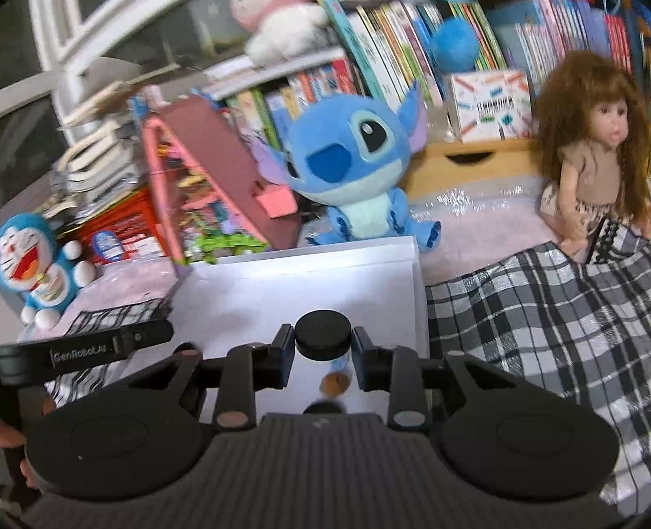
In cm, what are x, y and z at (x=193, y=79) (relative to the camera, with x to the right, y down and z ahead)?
(-24.4, -34.1, 46.3)

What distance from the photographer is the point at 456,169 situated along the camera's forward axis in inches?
14.63

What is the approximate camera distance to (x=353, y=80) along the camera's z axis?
0.34 metres

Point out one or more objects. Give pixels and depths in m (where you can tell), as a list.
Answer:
- black round cap (323, 334)
- black-and-white plaid cloth (549, 325): 0.196 m

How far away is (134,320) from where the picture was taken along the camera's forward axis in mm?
371

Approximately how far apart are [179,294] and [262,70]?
0.33m

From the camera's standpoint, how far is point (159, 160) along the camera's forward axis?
310mm

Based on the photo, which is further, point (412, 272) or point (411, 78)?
point (411, 78)

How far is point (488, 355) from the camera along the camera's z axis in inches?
7.71

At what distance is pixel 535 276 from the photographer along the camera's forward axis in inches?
9.11

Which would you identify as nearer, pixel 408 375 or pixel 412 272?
pixel 408 375

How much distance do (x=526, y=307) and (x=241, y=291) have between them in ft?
1.00

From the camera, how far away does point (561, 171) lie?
0.29 metres

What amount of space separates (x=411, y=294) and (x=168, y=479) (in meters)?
0.27

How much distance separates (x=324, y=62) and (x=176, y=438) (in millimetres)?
421

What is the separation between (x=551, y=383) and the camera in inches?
6.28

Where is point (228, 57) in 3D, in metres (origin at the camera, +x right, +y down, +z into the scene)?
(-0.219, -0.472, 0.570)

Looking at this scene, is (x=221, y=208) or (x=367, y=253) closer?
(x=367, y=253)
